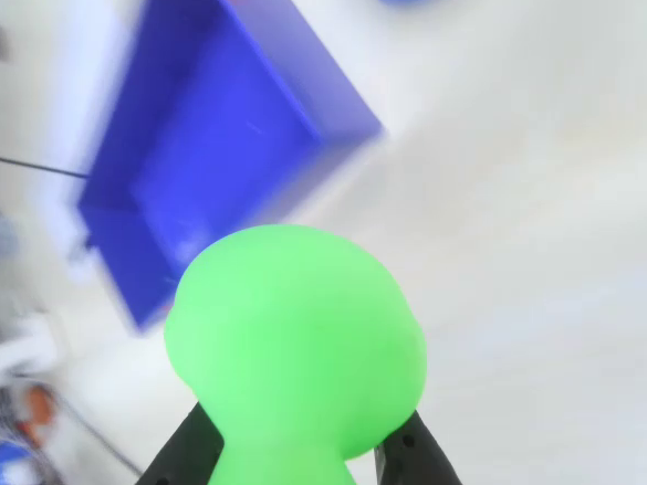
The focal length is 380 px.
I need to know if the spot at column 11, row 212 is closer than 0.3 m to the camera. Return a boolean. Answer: False
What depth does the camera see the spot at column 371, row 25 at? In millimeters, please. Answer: It's roughly 205 mm from the lens.
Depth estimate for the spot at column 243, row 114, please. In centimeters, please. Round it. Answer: The depth is 25 cm.
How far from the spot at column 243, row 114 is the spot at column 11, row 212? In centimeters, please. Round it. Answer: Somewhere around 50 cm.
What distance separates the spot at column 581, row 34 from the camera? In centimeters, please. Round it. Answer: Its depth is about 16 cm.
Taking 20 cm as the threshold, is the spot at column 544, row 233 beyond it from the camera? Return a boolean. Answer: False
